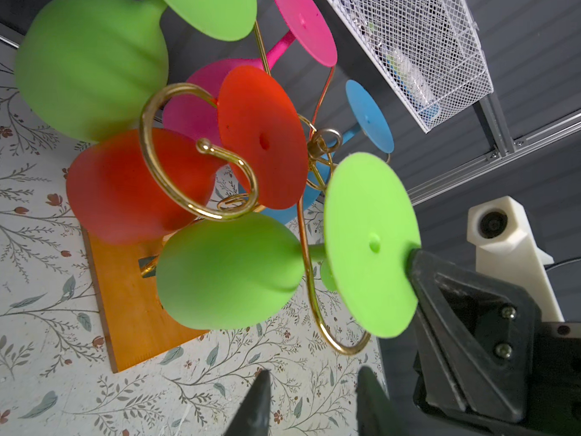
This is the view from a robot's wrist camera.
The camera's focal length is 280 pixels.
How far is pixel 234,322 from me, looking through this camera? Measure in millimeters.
178 mm
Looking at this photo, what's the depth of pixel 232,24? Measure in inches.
6.0 in
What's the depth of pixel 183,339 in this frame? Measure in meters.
0.392 m
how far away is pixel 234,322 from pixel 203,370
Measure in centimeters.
29.4 cm
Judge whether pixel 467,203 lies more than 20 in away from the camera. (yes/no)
yes
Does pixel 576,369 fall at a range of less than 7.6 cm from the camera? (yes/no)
no
